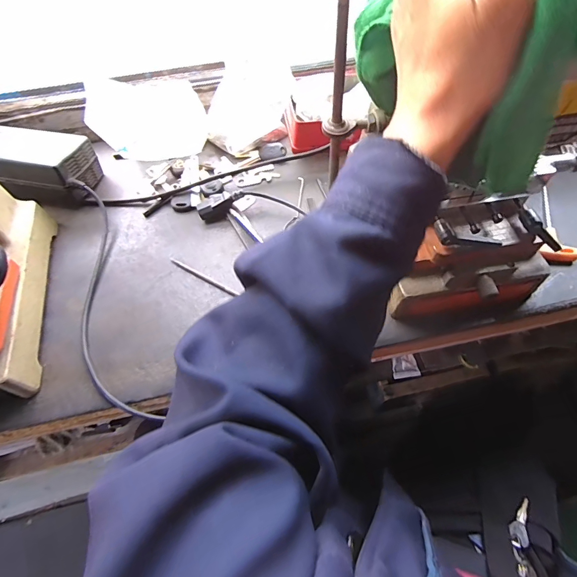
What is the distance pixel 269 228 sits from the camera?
1.445ft

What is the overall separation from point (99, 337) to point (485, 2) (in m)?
0.40

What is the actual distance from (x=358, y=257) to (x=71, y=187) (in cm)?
38.5

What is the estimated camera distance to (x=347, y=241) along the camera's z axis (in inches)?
8.61

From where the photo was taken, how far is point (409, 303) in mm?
366

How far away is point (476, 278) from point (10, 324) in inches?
17.01

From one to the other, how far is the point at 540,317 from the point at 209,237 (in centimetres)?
37.2

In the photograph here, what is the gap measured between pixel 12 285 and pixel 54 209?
0.13 metres

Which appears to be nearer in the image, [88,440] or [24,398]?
[24,398]

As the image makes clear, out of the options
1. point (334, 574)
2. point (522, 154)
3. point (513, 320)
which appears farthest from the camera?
point (513, 320)

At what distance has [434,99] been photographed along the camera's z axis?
8.18 inches

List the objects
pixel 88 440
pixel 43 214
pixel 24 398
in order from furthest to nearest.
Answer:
pixel 88 440 > pixel 43 214 > pixel 24 398

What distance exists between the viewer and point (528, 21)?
0.591 feet

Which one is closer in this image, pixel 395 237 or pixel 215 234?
pixel 395 237

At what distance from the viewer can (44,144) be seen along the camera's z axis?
0.44 meters

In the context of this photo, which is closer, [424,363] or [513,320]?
[513,320]

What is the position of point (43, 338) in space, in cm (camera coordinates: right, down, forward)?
(-24.6, 5.0, 37.7)

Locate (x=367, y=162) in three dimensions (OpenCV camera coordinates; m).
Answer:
(0.049, -0.079, 0.234)

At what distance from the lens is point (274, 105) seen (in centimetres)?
50.2

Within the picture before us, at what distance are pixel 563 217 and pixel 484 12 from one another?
0.38 metres

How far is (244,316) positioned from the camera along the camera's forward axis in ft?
0.79

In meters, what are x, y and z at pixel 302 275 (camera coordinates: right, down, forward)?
(0.008, -0.008, 0.223)

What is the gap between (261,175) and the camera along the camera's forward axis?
0.48 meters
